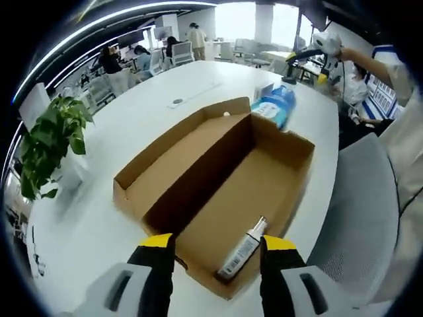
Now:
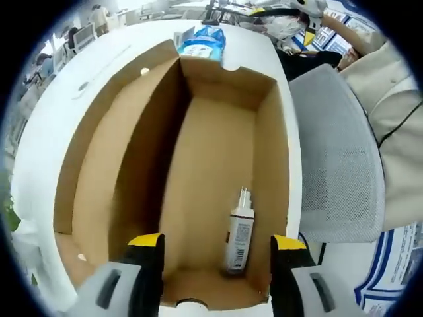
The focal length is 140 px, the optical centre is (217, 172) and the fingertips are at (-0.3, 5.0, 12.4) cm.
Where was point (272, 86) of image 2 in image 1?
[311, 151]
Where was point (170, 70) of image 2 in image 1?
[241, 122]
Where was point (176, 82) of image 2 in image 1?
[245, 131]
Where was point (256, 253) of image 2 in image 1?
[248, 267]
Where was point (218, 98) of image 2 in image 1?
[271, 152]
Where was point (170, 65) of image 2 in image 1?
[241, 118]
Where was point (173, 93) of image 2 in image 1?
[239, 139]
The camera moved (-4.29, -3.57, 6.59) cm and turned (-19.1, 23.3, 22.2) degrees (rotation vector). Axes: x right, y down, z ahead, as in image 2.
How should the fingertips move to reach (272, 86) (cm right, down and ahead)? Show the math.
Match in image 1: (311, 151)
Lens distortion: too large to triangulate
Depth ≈ 17.7 cm
Right of the camera ≈ 8.6 cm
Down from the camera ≈ -13.6 cm
Offset = (right, down, depth) − fingertips = (8.6, -13.6, 17.7) − (-0.3, 5.0, 12.4) = (8.9, -18.6, 5.3) cm
Between the fingers? no
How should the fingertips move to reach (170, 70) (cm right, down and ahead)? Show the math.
Match in image 1: (241, 122)
Lens distortion: too large to triangulate
Depth ≈ 13.9 cm
Right of the camera ≈ -6.2 cm
Down from the camera ≈ -13.3 cm
Offset = (right, down, depth) − fingertips = (-6.2, -13.3, 13.9) − (-0.3, 5.0, 12.4) = (-5.9, -18.3, 1.5) cm
Between the fingers? no
